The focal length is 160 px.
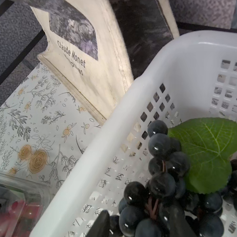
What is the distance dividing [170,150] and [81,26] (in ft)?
0.67

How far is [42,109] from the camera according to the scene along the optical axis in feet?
1.15

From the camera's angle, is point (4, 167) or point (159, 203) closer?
point (159, 203)

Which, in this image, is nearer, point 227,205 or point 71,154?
point 227,205

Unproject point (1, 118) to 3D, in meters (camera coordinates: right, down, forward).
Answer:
(-0.257, 0.002, 0.392)

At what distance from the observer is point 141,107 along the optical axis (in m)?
0.14

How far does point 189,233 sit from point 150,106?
10.0cm

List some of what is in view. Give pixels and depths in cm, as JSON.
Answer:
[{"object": "green leaf", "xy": [209, 146], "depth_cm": 12.8}, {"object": "white basket", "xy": [191, 47], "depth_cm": 13.5}]

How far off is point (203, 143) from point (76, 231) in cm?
12.3

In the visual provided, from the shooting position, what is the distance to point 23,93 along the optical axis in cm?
40.4

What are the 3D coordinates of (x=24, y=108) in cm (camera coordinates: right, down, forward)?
(-20.2, -1.8, 37.7)

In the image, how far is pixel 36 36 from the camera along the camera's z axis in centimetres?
48.2

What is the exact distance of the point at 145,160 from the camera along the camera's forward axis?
0.16m

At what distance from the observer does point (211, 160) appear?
120 mm

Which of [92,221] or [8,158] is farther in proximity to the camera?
[8,158]

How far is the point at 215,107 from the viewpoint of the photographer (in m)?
0.16

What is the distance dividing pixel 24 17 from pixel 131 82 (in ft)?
1.42

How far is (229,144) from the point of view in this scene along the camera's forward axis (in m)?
0.12
